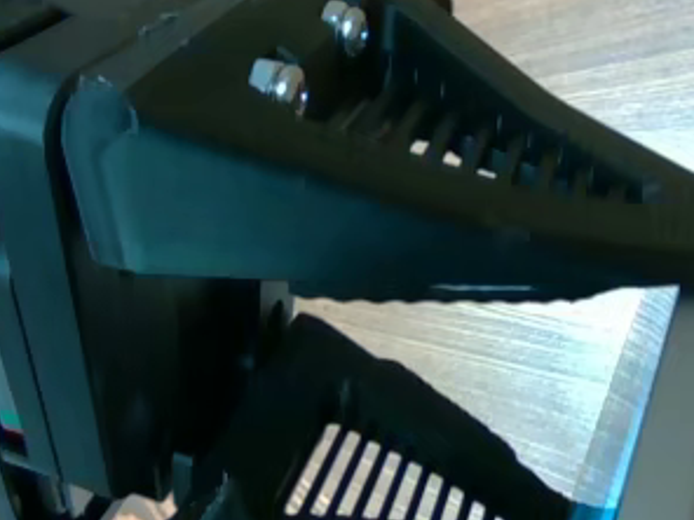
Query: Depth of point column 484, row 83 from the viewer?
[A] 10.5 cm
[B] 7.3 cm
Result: [A] 10.5 cm
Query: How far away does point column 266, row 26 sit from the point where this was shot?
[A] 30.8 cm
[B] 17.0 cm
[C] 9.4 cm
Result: [C] 9.4 cm
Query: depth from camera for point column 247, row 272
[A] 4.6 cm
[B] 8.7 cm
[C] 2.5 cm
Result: [B] 8.7 cm
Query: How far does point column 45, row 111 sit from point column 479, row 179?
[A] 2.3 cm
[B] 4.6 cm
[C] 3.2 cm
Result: [B] 4.6 cm
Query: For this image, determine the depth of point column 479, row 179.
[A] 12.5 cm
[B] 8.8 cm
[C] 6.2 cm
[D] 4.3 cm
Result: [B] 8.8 cm
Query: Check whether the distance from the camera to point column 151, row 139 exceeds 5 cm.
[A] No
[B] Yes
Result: [B] Yes
